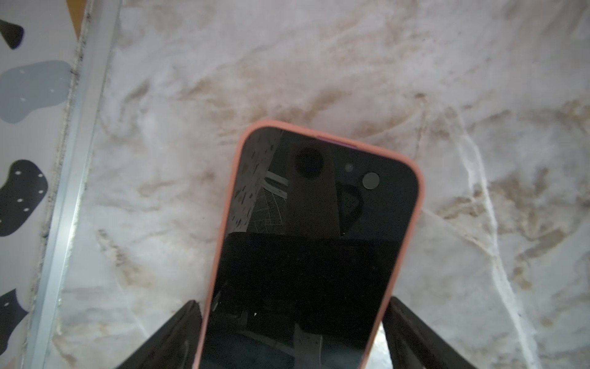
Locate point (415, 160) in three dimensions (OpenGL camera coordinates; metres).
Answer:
(0.052, 0.013, -0.087)

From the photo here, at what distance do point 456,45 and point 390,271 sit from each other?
8.6 centimetres

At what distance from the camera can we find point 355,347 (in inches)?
3.35

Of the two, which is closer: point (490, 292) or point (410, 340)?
point (410, 340)

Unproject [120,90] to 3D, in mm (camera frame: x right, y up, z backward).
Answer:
(-75, 43, -91)

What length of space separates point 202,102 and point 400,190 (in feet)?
0.286

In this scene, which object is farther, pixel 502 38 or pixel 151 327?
pixel 151 327

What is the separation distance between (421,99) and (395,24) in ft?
0.094

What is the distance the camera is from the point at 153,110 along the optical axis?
0.091 metres

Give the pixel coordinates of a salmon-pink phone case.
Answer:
(422, 186)

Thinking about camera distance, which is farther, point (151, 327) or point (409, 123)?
point (151, 327)

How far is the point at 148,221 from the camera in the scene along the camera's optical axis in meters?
0.099

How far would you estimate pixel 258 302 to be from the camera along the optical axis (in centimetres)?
8.7

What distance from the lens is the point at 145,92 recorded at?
0.297ft

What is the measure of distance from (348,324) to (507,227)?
0.257 feet

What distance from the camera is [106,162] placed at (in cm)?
9.6

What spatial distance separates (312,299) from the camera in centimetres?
8.5

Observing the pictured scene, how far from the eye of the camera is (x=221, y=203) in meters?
0.095
